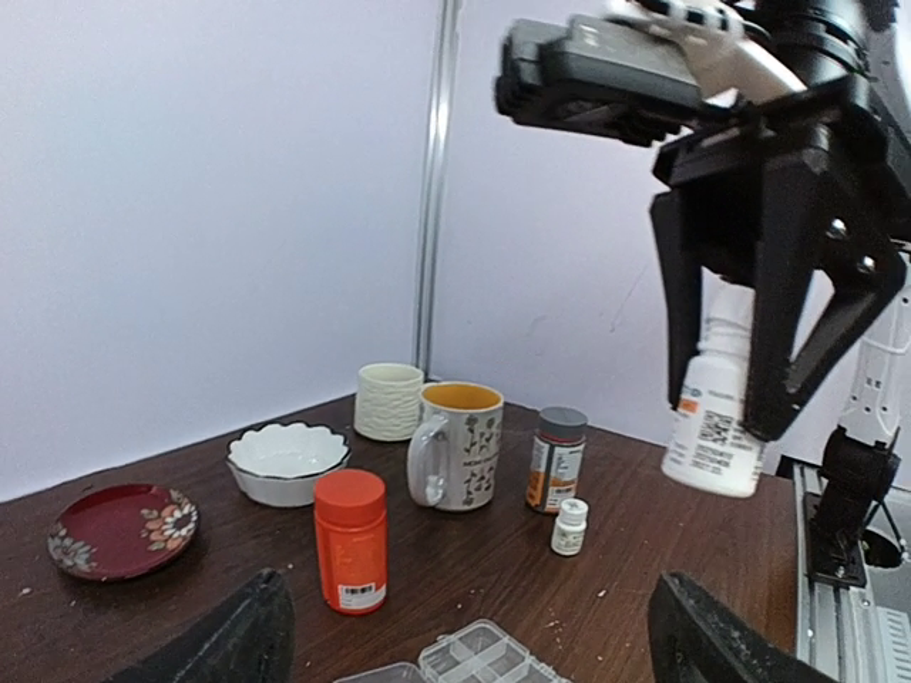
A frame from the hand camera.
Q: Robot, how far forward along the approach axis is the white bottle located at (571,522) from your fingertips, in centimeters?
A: 25.4 centimeters
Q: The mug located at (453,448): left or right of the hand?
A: left
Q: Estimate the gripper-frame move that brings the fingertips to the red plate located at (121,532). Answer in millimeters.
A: 332 millimeters left / 211 millimeters down / 185 millimeters forward
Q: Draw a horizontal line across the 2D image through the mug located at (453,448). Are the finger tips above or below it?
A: below
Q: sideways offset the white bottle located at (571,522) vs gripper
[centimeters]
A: 9.1 centimeters right
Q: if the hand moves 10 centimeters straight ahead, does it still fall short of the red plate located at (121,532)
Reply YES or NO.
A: YES
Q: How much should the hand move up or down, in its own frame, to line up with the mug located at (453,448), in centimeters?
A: 18.5 centimeters down
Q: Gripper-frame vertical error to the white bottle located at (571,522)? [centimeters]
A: 22.4 centimeters down
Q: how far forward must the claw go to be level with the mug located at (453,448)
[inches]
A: 12.5 inches
